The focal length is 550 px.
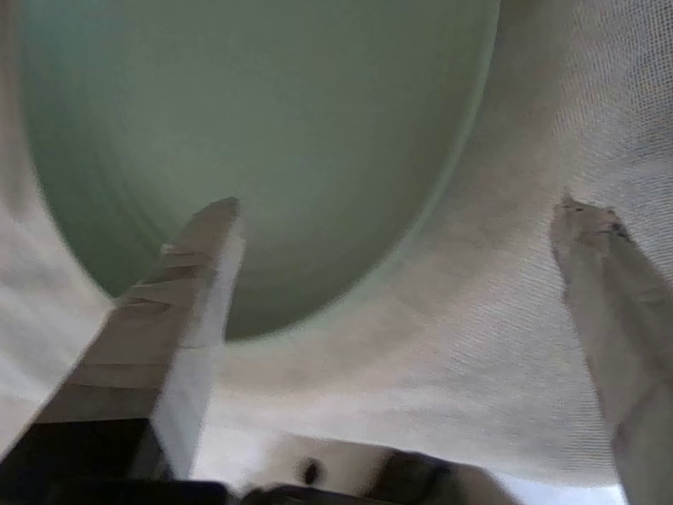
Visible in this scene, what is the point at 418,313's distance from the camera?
146 millimetres

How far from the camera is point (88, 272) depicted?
20.4 centimetres

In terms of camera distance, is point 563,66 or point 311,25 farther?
point 311,25

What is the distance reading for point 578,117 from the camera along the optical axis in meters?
0.12

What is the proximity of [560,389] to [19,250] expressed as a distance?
233mm

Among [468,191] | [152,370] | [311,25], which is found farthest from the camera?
[311,25]

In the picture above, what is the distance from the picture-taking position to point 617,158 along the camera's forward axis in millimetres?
113

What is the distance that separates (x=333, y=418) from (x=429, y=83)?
103 mm

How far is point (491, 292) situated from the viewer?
0.13 meters

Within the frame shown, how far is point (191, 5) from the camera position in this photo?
187mm

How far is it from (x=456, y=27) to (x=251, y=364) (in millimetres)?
121

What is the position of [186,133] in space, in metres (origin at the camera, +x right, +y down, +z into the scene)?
(-0.052, -0.042, 0.193)

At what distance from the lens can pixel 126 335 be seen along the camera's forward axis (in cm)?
8.4

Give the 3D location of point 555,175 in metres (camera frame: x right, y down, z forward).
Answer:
(0.050, -0.017, 0.121)

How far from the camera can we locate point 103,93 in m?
0.21

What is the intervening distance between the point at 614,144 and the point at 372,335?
80 mm

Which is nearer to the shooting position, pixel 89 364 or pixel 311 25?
pixel 89 364

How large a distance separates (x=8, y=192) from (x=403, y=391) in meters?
0.20

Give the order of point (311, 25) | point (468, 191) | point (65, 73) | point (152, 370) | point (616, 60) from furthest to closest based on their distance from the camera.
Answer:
point (65, 73), point (311, 25), point (468, 191), point (616, 60), point (152, 370)

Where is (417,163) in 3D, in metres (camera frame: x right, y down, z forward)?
(0.021, -0.023, 0.141)

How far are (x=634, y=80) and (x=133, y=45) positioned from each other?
172mm

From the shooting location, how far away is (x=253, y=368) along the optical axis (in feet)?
0.60

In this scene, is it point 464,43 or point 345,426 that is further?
point 345,426
